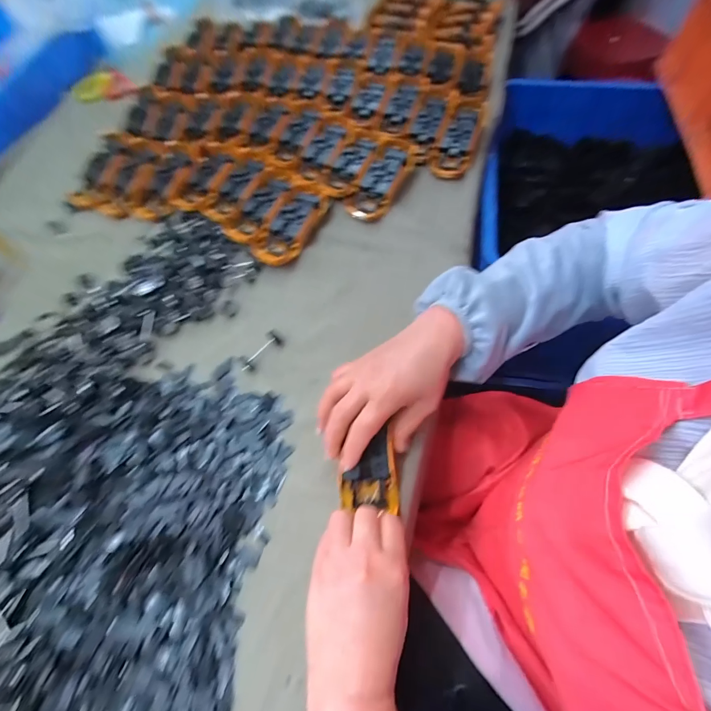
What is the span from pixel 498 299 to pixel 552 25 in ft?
2.839

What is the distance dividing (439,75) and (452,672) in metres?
0.825

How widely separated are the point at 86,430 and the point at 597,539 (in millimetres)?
449

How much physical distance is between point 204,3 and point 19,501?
123.0 centimetres

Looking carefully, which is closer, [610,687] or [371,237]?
[610,687]

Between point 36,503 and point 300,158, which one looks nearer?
point 36,503

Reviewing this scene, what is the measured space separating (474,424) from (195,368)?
35.1 centimetres

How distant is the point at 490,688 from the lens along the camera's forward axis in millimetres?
336

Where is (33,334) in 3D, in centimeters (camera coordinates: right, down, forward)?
(-39.9, -2.6, 44.0)

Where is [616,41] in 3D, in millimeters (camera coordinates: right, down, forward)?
(714, -859, 970)

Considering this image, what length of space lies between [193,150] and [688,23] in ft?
2.503

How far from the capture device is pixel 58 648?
289 millimetres

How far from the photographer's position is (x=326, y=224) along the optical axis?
1.634 feet

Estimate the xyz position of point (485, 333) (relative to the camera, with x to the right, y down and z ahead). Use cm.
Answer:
(11.6, -2.0, 31.8)

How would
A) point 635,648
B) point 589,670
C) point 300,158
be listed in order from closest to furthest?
point 635,648, point 589,670, point 300,158

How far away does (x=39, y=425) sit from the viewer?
0.372 meters

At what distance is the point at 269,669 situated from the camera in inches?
11.21

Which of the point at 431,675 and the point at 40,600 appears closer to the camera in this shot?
the point at 40,600

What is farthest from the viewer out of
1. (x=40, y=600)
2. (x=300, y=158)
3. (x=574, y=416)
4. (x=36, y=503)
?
(x=300, y=158)

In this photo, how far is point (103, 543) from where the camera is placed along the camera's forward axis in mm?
322

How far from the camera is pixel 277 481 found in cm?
35.2

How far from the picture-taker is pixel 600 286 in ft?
1.031

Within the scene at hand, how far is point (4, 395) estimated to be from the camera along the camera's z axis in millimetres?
387
